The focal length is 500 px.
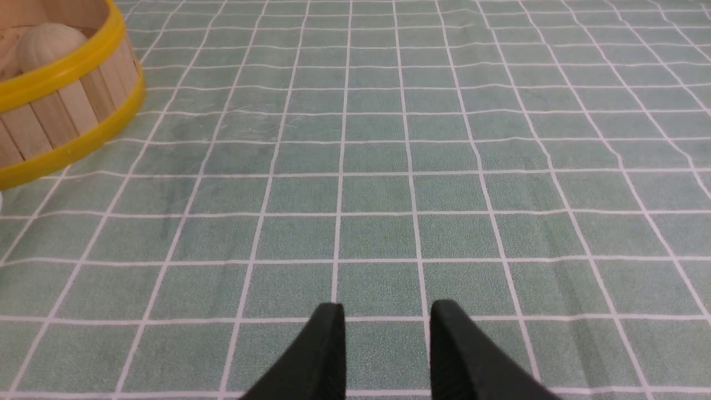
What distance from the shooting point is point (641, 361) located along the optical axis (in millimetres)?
244

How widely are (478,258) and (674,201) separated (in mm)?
144

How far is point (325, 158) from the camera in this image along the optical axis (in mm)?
370

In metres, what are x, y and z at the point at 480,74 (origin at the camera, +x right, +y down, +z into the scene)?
(0.106, -0.125, 0.465)

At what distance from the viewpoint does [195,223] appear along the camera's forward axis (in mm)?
320

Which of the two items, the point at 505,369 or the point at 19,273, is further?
the point at 19,273

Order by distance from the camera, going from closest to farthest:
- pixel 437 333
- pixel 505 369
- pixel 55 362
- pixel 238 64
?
pixel 505 369
pixel 437 333
pixel 55 362
pixel 238 64

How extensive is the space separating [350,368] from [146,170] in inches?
8.49

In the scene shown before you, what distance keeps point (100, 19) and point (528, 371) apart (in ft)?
1.44

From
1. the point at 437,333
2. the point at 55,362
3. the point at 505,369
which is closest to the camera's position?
the point at 505,369

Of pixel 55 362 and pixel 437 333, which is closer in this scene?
pixel 437 333

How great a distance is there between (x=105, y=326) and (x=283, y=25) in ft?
1.28

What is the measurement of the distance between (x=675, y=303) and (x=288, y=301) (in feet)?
0.68

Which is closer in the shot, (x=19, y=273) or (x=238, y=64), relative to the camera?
(x=19, y=273)

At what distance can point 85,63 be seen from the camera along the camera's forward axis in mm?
353

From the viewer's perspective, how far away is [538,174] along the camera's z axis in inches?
13.94

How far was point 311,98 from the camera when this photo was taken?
0.43 meters

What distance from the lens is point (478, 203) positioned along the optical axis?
1.089ft

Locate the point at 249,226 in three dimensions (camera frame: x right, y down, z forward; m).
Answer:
(-0.074, 0.011, 0.317)

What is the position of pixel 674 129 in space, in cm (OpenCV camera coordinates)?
(24.1, -6.3, 39.5)

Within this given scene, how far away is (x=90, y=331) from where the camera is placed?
0.26 metres

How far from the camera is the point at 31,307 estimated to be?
0.27 meters

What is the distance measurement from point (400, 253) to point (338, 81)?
0.709ft
